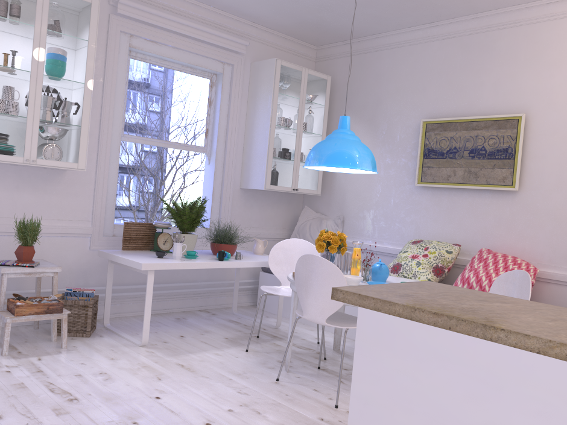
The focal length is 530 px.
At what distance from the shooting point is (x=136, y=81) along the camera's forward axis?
4.87m

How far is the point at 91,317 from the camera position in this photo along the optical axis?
13.1 ft

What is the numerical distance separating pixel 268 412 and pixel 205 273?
2608 mm

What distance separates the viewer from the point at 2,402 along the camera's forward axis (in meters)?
2.73

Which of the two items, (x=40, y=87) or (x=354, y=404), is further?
(x=40, y=87)

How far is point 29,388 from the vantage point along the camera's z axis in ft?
9.63

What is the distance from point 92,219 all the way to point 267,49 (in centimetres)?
258

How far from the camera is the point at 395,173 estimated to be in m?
5.31

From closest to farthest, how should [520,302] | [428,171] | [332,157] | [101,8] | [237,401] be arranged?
[520,302], [237,401], [332,157], [101,8], [428,171]

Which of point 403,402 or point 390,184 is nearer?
point 403,402

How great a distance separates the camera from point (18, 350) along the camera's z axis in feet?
11.7

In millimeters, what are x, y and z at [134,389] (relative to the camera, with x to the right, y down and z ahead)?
(-851, 1008, 3062)

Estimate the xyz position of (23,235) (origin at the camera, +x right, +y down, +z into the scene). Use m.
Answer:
(-1.81, 0.16, 3.74)

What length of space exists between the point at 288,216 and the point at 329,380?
2802 millimetres

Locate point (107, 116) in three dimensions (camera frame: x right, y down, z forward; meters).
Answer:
(-1.50, -0.82, 4.55)

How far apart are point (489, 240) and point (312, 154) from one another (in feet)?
5.95

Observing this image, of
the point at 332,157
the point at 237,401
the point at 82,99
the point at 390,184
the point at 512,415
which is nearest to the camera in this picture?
the point at 512,415

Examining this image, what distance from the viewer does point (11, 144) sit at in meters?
3.70

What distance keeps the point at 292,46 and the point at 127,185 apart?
3.76m

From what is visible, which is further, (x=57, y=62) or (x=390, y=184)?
(x=390, y=184)

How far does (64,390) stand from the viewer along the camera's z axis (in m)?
2.94

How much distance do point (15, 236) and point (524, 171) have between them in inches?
155

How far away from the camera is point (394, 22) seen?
5.08 metres
